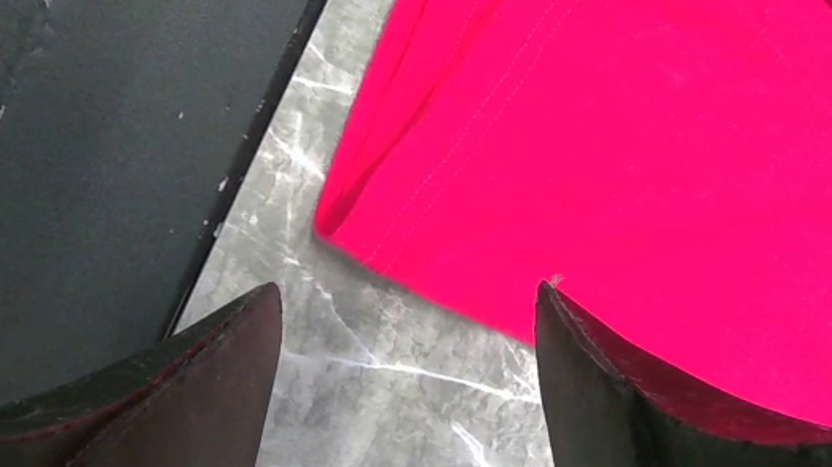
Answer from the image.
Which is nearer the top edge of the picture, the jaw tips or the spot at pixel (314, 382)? The jaw tips are closer to the top edge than the spot at pixel (314, 382).
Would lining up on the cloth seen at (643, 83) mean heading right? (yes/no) Yes
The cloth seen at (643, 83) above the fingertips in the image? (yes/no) Yes.
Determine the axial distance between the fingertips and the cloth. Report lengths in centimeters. About 9.7cm, forward only.
